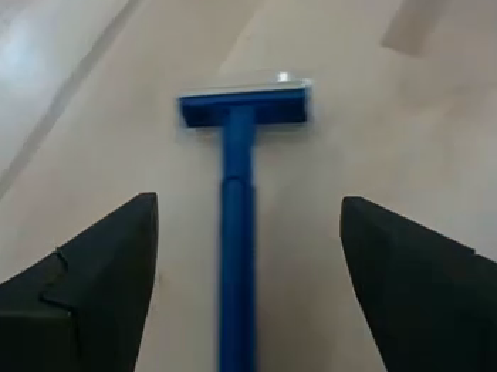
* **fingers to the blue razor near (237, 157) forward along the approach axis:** 2 centimeters
